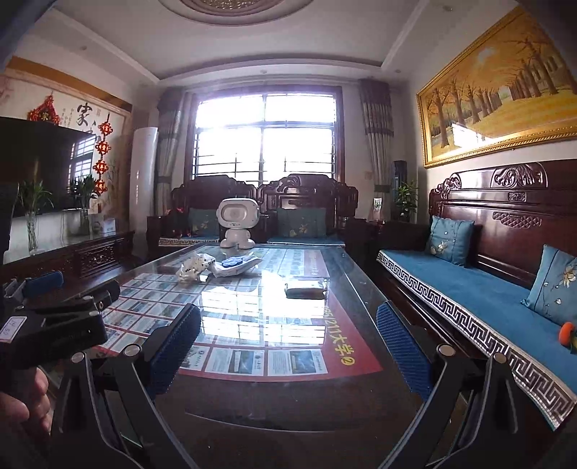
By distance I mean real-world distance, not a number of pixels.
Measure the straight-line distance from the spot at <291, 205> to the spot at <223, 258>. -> 1.49 m.
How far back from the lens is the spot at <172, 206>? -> 2.46 m.
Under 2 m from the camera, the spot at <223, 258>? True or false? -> True.
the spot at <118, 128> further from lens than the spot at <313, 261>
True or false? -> True.
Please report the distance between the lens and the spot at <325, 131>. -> 2.43 m.
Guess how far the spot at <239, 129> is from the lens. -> 2.49 m.
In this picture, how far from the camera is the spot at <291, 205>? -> 2.40 m.
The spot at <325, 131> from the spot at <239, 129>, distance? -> 1.06 m.
